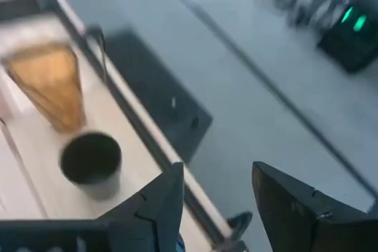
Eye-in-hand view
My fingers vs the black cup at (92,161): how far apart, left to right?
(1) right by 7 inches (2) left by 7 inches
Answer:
2
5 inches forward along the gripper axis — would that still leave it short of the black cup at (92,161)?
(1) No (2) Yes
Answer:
2
